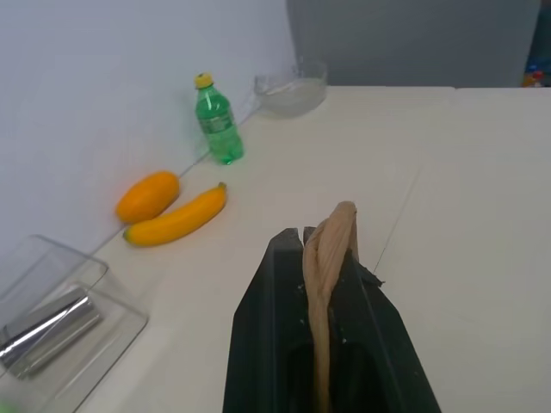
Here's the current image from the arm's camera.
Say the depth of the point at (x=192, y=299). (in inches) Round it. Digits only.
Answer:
16
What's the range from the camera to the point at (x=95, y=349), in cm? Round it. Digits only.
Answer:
37
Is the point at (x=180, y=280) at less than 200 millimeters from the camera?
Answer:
no
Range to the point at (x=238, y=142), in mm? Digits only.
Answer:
618
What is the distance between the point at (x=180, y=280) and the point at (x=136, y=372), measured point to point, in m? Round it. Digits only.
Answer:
0.12
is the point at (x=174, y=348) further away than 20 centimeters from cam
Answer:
yes
